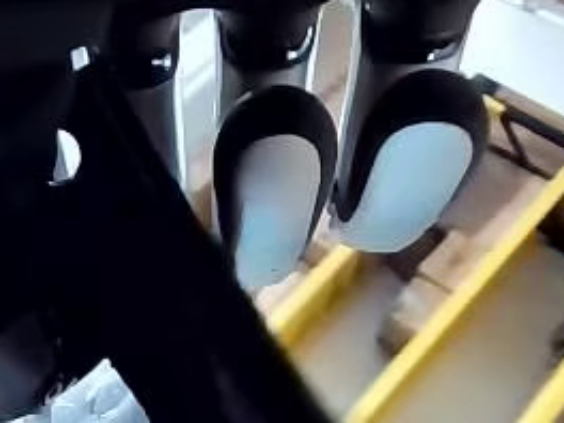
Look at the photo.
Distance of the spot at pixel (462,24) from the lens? 112 mm
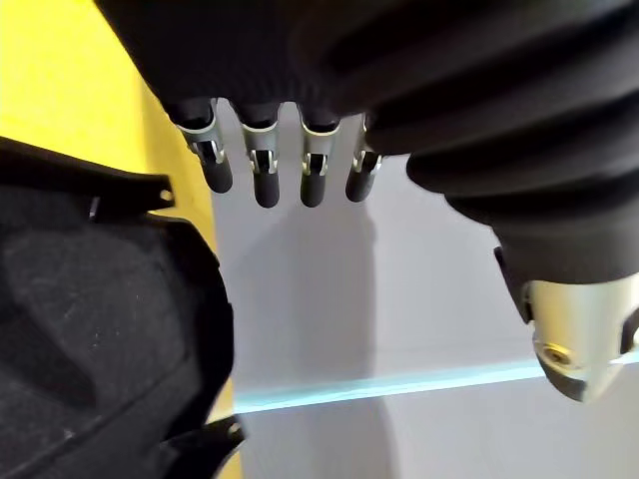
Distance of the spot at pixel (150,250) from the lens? 138 mm
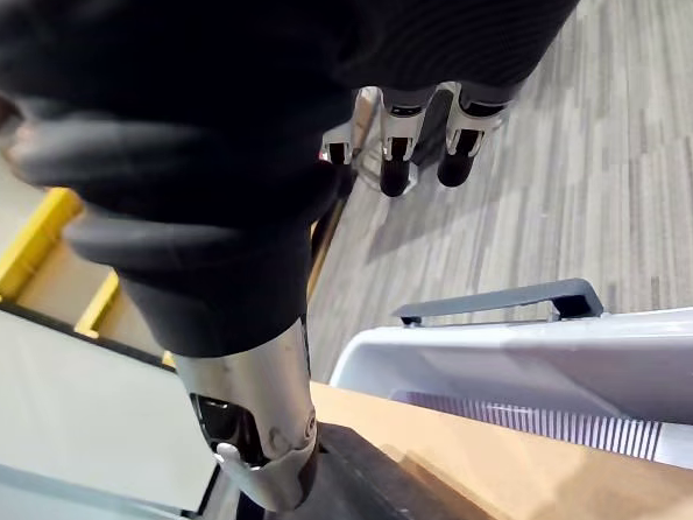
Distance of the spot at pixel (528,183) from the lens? 1050 mm
